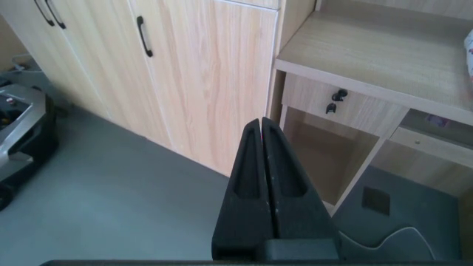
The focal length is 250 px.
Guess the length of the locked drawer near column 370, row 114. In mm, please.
About 254 millimetres, I think.
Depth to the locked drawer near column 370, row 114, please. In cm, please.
Approximately 54.1 centimetres.
